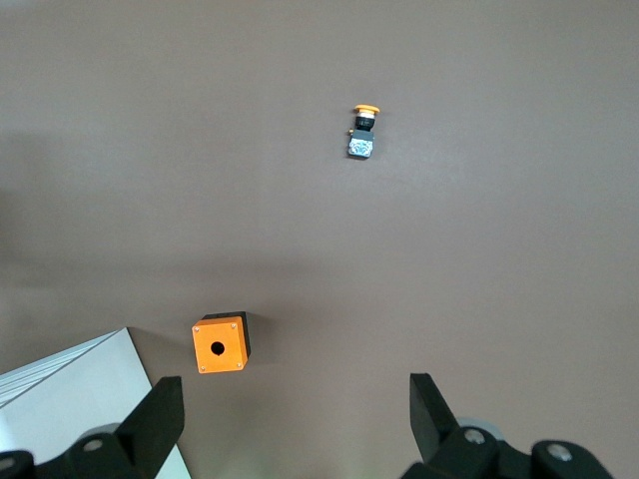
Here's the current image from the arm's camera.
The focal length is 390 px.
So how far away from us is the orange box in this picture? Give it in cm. 60.1 cm.
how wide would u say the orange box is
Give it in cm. 8.4 cm.
